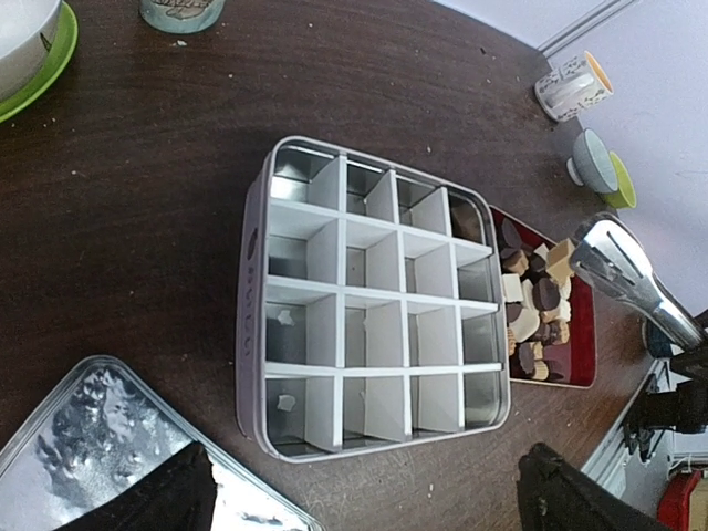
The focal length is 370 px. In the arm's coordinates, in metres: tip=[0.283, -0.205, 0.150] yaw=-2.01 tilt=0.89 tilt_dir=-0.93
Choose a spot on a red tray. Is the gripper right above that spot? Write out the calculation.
Red tray: pixel (573, 360)
Spot straight below the gripper: (250, 427)
Offset right in the picture: about 0.384 m
Offset up in the picture: about 0.055 m
Picture right, in the arm's axes = (cos(yaw), sin(yaw)) = (cos(-2.01), sin(-2.01)) = (-0.425, -0.905)
Picture up, in the arm's axes = (-sin(yaw), cos(yaw)) = (0.905, -0.425)
Move = offset right * picture right + offset up * picture up = 0.384 * (-0.425, -0.905) + 0.055 * (0.905, -0.425) = (-0.113, -0.371) m
New position = tip + move = (0.283, -0.205) + (-0.113, -0.371) = (0.170, -0.576) m
Distance to move = sqrt((-0.113)^2 + (-0.371)^2) = 0.388 m
Lined up (within 0.02 m)? 0.388 >= 0.02, so no
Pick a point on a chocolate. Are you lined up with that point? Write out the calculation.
Chocolate: pixel (547, 295)
Spot straight below the gripper: (250, 427)
Offset right in the picture: about 0.272 m
Offset up in the picture: about 0.115 m
Picture right, in the arm's axes = (cos(yaw), sin(yaw)) = (cos(-2.01), sin(-2.01)) = (-0.425, -0.905)
Picture up, in the arm's axes = (-sin(yaw), cos(yaw)) = (0.905, -0.425)
Move = offset right * picture right + offset up * picture up = 0.272 * (-0.425, -0.905) + 0.115 * (0.905, -0.425) = (-0.012, -0.295) m
New position = tip + move = (0.283, -0.205) + (-0.012, -0.295) = (0.271, -0.500) m
Distance to move = sqrt((-0.012)^2 + (-0.295)^2) = 0.295 m
Lined up (within 0.02 m)? 0.295 >= 0.02, so no
